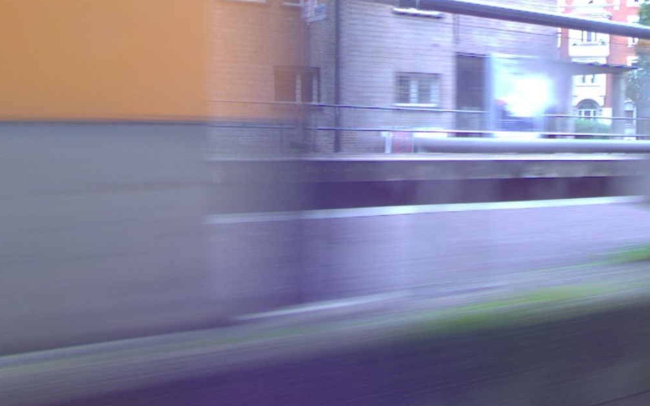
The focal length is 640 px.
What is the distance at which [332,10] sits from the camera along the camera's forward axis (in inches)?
67.8

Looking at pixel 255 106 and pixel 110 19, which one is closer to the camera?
pixel 110 19

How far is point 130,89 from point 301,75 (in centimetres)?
46

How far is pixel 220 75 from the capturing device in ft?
4.95

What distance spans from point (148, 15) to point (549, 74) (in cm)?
2914

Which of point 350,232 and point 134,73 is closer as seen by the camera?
point 134,73

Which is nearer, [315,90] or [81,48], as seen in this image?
[81,48]

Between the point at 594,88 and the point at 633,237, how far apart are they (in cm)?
5601

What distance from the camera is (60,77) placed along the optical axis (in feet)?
4.36

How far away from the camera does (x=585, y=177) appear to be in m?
13.4

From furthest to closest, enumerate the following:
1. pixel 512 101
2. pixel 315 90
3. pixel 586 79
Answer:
pixel 586 79 > pixel 512 101 > pixel 315 90

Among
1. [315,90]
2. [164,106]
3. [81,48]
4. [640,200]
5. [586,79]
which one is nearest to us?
[81,48]

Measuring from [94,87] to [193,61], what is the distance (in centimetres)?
21

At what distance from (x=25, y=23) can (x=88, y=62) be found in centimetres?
16

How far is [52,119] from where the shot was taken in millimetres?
1520

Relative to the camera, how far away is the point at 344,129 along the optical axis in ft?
5.98

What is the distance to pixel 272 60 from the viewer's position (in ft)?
5.56

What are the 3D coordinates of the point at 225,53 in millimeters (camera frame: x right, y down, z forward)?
(-247, -364, 1646)

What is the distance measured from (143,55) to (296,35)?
374 mm

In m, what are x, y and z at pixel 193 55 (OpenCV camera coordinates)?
(-0.28, -0.31, 1.43)

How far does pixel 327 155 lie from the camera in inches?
69.9

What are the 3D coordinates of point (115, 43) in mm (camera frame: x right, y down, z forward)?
(-484, -363, 1567)

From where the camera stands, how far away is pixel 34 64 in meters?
1.36
